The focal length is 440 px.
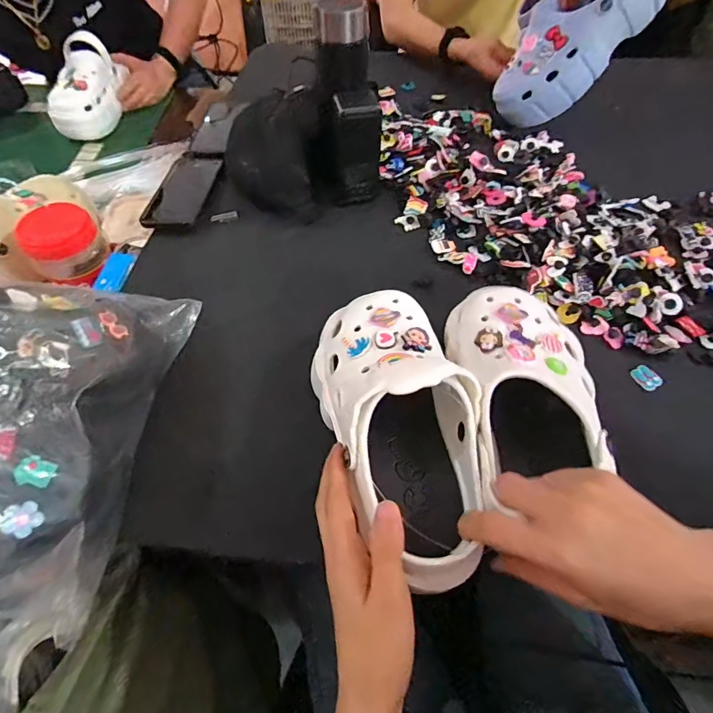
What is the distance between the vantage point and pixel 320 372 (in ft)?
1.304

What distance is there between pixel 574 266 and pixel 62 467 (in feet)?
1.791

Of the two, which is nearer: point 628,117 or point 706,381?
point 706,381

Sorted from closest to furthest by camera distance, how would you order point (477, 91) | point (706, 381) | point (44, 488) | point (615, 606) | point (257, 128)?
point (615, 606) < point (44, 488) < point (706, 381) < point (257, 128) < point (477, 91)

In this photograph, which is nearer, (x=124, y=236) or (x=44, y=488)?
(x=44, y=488)

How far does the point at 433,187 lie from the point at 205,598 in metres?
0.586

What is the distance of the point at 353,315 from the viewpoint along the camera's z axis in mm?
406

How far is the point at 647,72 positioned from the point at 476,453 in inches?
39.41

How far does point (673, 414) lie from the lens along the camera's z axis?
442 mm

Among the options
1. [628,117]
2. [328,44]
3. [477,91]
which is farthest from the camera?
[628,117]

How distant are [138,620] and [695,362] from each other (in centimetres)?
60.3

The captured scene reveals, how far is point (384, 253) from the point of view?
22.01 inches

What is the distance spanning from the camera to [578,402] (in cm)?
32.5

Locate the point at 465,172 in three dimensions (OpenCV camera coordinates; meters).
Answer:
(0.159, -0.268, 0.635)

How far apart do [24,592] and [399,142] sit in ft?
2.314

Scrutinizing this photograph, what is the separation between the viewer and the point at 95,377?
1.140 feet

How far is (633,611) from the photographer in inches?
9.34

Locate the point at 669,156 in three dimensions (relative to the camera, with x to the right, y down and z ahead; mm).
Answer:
(635, -406, 883)

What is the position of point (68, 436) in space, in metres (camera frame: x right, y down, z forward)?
(-0.210, 0.059, 0.318)

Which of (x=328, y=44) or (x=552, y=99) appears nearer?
(x=328, y=44)

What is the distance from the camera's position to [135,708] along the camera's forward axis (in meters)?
0.353

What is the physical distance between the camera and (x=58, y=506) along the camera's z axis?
0.309 meters

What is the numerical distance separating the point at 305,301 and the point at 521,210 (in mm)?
303
